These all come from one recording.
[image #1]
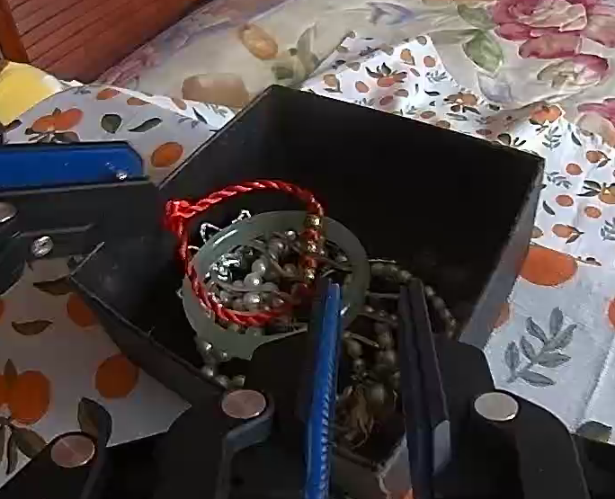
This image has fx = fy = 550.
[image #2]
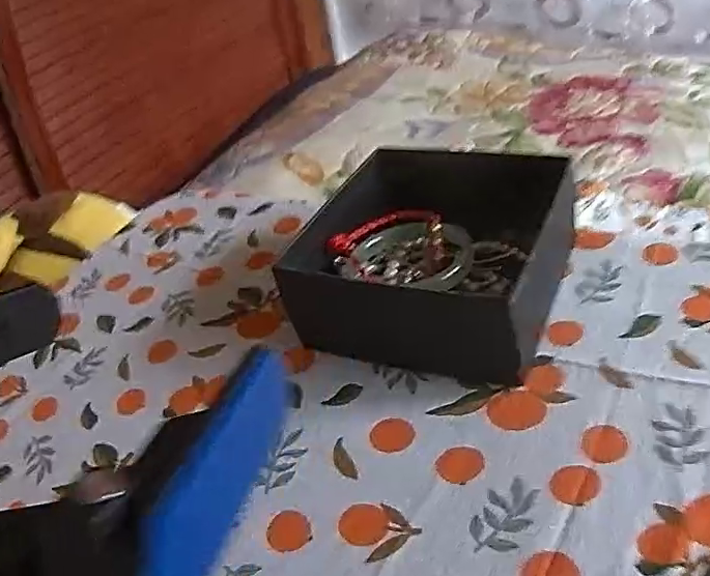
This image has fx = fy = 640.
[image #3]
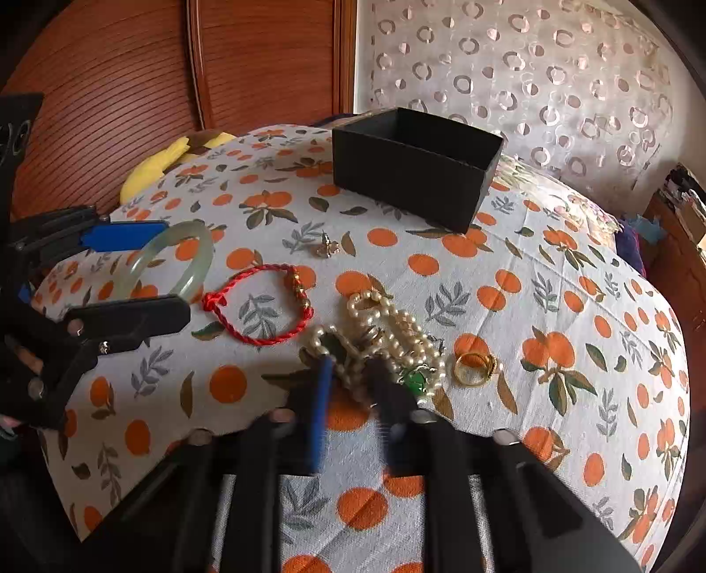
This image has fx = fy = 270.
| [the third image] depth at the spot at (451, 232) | 196 millimetres |
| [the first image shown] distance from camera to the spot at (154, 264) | 215 millimetres |
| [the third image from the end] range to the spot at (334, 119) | 228 millimetres |
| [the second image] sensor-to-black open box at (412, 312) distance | 288 millimetres |
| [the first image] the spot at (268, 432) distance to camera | 83 millimetres |
